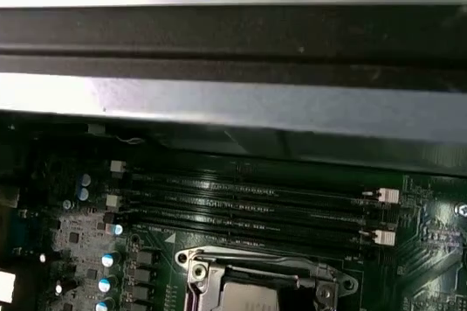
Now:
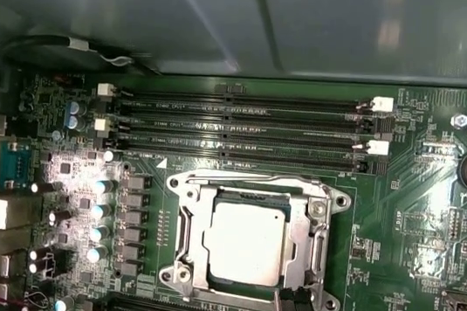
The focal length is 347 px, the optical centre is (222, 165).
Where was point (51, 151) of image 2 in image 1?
[61, 219]
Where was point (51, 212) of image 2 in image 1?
[58, 283]
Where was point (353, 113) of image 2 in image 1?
[359, 198]
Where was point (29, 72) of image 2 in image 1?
[44, 143]
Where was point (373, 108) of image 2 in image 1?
[379, 198]
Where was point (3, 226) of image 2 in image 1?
[10, 300]
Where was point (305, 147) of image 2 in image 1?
[312, 229]
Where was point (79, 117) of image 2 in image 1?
[91, 188]
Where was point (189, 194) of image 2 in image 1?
[198, 271]
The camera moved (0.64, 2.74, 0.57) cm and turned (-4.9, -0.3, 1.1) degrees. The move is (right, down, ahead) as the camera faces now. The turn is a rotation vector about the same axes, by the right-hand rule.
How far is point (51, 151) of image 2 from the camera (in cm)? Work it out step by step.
Same point in image 1: (61, 219)
Lens distortion: small
With the camera's turn undone = (61, 219) rotated by (4.9, 0.3, -1.1) degrees = (66, 192)
Parallax in y = 192 - 151 = 41 px
Pixels from centre = 192 - 165 = 27 px
Depth = (focal length * move down - pixels from centre * move ahead) / parallax = (347 * 2.74 - 27 * 0.57) / 41 = (950.78 - 15.39) / 41 = 935.39 / 41 = 22.8 cm
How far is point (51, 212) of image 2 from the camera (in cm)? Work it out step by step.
Same point in image 1: (58, 283)
Lens distortion: small
With the camera's turn undone = (58, 283) rotated by (4.9, 0.3, -1.1) degrees = (66, 254)
Parallax in y = 254 - 212 = 42 px
Pixels from centre = 254 - 165 = 89 px
Depth = (focal length * move down - pixels from centre * move ahead) / parallax = (347 * 2.74 - 89 * 0.57) / 42 = (950.78 - 50.73) / 42 = 900.05 / 42 = 21.4 cm
